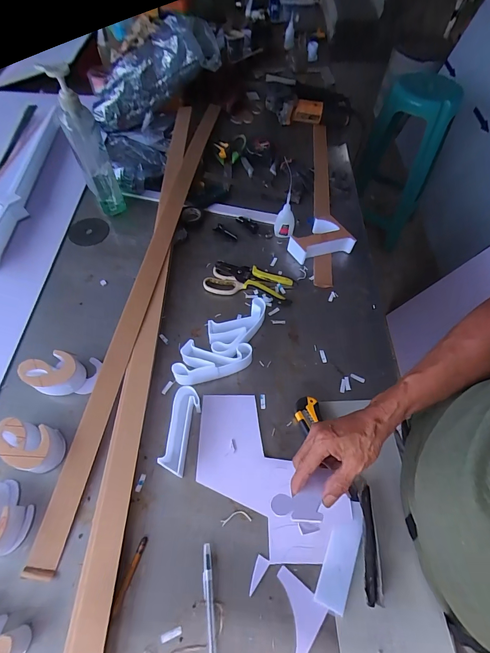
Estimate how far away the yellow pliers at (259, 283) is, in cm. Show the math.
Opposite edges: (216, 262), (291, 287)
Real size parallel to the image plane ≈ 16.7 cm
Size in the image = √((291 − 216)² + (287 − 262)²) = 79 px
Focal length ≈ 320 px
Depth = focal length × real size ÷ size in the image = 320 × 16.7 ÷ 79 = 67.6 cm
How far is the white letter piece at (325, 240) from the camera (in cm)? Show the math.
Opposite edges: (287, 251), (352, 236)
Real size parallel to the image plane ≈ 15.1 cm
Size in the image = √((352 − 287)² + (251 − 236)²) = 67 px
Depth = focal length × real size ÷ size in the image = 320 × 15.1 ÷ 67 = 72.1 cm
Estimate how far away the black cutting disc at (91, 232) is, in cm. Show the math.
Opposite edges: (68, 231), (109, 231)
Real size parallel to the image plane ≈ 9.6 cm
Size in the image = 109 − 68 = 41 px
Depth = focal length × real size ÷ size in the image = 320 × 9.6 ÷ 41 = 74.9 cm
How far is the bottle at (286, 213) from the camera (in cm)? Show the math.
Opposite edges: (288, 161), (275, 236)
Real size parallel to the image plane ≈ 16.6 cm
Size in the image = √((288 − 275)² + (236 − 161)²) = 76 px
Depth = focal length × real size ÷ size in the image = 320 × 16.6 ÷ 76 = 69.9 cm
